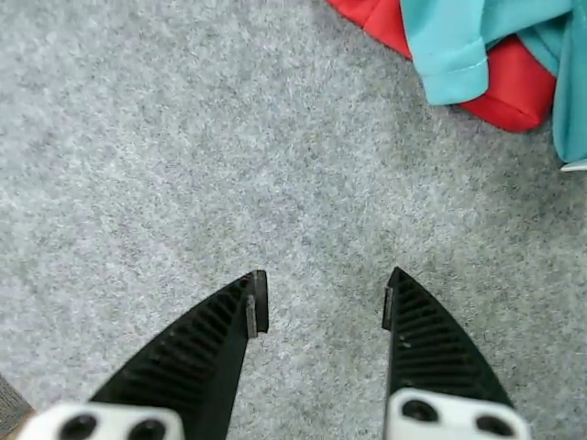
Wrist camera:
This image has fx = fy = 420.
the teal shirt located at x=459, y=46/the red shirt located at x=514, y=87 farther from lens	the red shirt
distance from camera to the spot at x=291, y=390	194 mm
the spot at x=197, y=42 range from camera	167 mm
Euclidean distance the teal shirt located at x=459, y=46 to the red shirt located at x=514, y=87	39 mm
